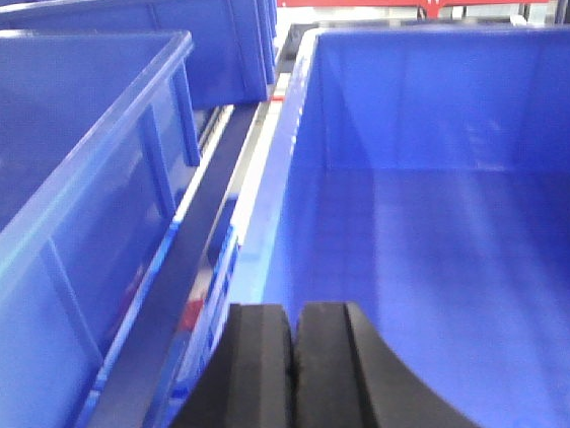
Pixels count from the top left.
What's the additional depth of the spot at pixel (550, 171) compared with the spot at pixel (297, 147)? 21.3 cm
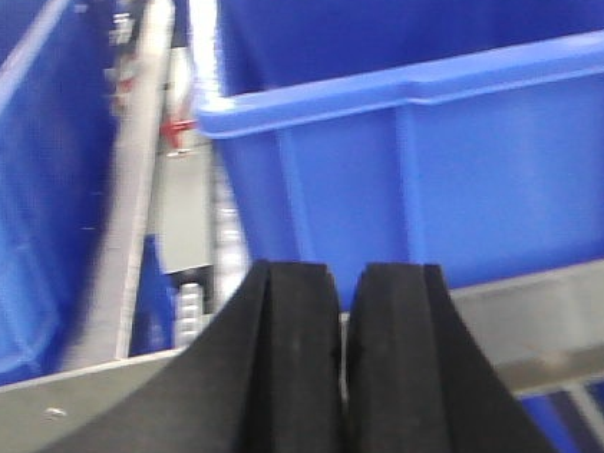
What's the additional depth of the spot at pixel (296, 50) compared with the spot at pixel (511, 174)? 39.6 cm
